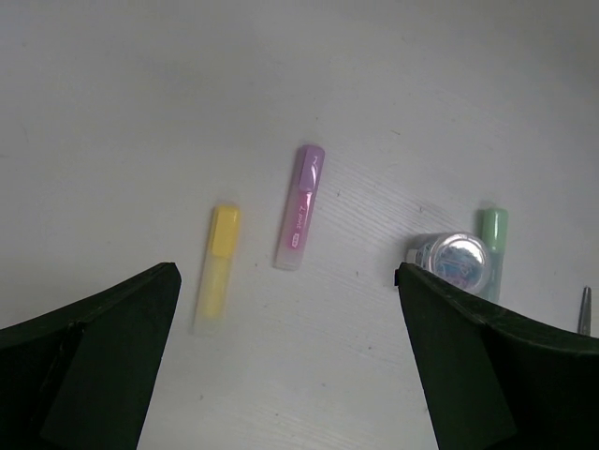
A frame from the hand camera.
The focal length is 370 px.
1. Left or right: in which direction does the green highlighter at (496, 217) need to move to be horizontally centred, with the camera kept still?
left
2. Is the straight-line distance from the robot's fingertips to the yellow highlighter at (227, 215) at most 40 centimetres?
yes
3. For the yellow highlighter at (227, 215) to reach the location of the purple highlighter at (311, 155), what distances along the camera's left/right, up/down and forward/back are needed?
7.4 centimetres to the right, then 5.6 centimetres up, then 1.6 centimetres forward
4. Picture the gripper moving 7.7 centimetres forward the way it points: would its fingertips end up past the green highlighter at (496, 217)?
no
